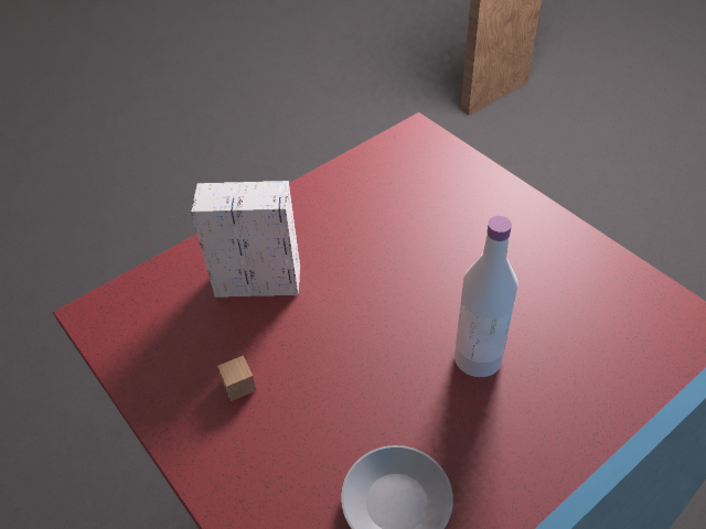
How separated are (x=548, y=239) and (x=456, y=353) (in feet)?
1.07

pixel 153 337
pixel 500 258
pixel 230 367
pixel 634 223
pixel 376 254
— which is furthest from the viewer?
pixel 634 223

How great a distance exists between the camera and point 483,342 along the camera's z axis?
105.9 centimetres

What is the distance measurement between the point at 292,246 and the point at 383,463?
1.243 ft

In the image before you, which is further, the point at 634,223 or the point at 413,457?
the point at 634,223

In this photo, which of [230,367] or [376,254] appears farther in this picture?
[376,254]

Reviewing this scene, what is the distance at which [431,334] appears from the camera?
1.19 metres

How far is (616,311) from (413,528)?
1.677 feet

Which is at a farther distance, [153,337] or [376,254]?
[376,254]

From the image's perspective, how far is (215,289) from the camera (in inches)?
48.83

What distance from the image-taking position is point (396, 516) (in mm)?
980

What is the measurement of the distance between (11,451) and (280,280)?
3.749ft

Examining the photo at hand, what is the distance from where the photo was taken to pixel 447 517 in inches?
37.64

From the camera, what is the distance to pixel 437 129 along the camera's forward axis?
1548mm

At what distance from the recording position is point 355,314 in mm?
1220

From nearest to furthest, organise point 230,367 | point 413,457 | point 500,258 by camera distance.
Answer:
point 500,258, point 413,457, point 230,367

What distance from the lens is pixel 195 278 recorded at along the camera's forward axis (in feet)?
4.23

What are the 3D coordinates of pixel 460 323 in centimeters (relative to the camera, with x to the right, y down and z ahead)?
(16.0, 8.8, 107.2)

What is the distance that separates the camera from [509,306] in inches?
39.81

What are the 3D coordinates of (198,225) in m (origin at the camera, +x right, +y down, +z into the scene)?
(-0.242, -0.061, 1.125)

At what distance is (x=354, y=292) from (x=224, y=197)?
0.29m

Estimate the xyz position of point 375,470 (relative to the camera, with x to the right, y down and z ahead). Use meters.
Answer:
(0.032, 0.291, 1.020)

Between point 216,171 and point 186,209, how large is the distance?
0.22 meters
